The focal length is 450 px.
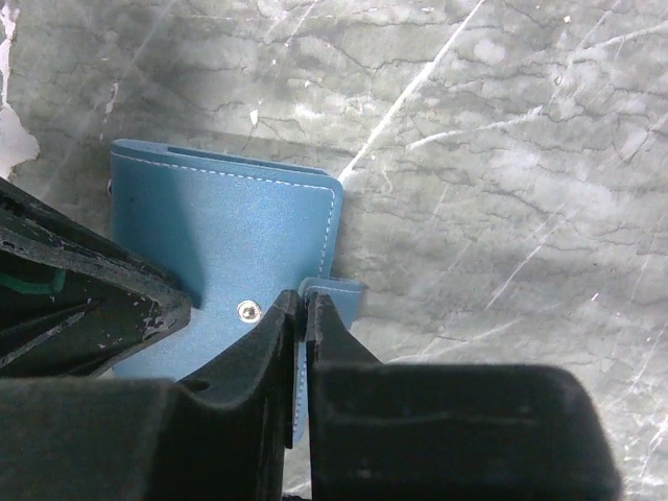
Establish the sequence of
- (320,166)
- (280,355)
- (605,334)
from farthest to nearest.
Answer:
(605,334) → (320,166) → (280,355)

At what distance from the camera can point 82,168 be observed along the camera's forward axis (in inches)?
6.28

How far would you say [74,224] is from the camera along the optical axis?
13.0cm

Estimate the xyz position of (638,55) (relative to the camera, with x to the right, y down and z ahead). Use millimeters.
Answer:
(100, -64, 149)

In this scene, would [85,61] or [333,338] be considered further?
[85,61]

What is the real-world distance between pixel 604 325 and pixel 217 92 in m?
0.173

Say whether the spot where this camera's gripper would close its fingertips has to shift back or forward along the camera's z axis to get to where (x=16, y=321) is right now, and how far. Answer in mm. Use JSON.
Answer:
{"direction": "back", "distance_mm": 40}

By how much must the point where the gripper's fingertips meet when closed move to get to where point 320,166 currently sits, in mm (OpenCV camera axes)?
(4, -48, 11)

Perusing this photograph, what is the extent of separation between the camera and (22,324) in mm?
110

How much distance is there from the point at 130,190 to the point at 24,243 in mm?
55

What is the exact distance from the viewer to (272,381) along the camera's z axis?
0.081m

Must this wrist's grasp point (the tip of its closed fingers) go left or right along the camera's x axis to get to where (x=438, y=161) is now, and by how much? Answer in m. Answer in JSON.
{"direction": "right", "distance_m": 0.046}

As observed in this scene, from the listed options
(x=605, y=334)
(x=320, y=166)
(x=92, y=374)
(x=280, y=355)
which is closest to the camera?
(x=280, y=355)

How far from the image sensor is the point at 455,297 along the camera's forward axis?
179mm

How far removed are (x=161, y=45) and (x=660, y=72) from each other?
0.165 m

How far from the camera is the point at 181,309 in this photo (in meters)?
0.152

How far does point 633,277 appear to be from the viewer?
0.578 ft

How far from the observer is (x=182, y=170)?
5.72 inches

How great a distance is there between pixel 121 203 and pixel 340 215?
0.241 feet

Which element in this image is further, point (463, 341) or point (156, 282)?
point (463, 341)

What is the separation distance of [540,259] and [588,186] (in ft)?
0.102

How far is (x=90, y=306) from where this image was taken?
0.124 meters

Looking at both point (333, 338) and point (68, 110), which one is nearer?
point (333, 338)

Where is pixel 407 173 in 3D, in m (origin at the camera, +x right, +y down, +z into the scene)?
(0.026, -0.027, 0.162)

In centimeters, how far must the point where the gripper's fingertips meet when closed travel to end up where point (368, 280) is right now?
3.5

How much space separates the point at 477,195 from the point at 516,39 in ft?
0.172

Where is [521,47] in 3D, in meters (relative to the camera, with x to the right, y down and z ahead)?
(0.061, -0.066, 0.147)
